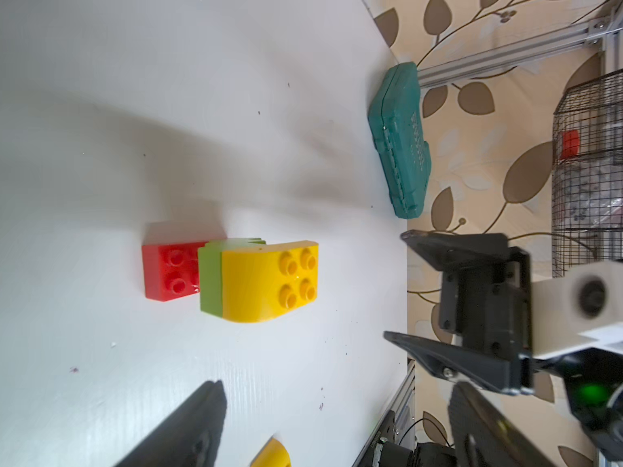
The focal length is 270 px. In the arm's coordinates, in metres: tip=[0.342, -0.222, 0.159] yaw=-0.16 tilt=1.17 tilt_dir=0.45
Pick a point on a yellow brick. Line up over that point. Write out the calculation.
Yellow brick: at (270, 273)
Going straight down, the gripper lands at: (126, 343)
Error right in the picture ~ 0.014 m
Error up in the picture ~ 0.040 m
Picture right, in the arm's axes = (cos(yaw), sin(yaw)) = (cos(-0.16), sin(-0.16)) = (0.987, -0.159)
Picture up, in the arm's axes = (-sin(yaw), cos(yaw)) = (0.159, 0.987)
Move = error right * picture right + error up * picture up = 0.014 * (0.987, -0.159) + 0.040 * (0.159, 0.987) = (0.020, 0.037) m
New position = tip + move = (0.342, -0.222) + (0.020, 0.037) = (0.362, -0.185) m
Distance to move = sqrt(0.020**2 + 0.037**2) = 0.042 m
Already lined up (within 0.02 m)? 0.042 >= 0.02, so no
